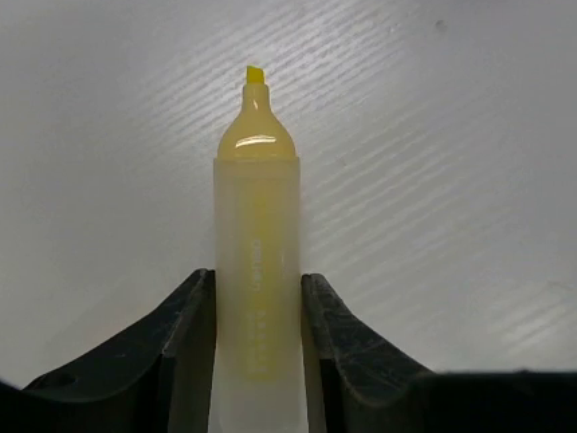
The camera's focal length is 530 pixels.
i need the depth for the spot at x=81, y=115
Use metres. about 0.187 m
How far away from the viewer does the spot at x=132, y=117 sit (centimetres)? about 18.7 cm
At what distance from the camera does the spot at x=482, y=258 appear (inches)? about 7.3 in
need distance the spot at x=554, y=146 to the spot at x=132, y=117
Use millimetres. about 152 mm
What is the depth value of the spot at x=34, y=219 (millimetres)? about 184 mm
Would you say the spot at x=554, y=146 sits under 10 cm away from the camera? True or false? false
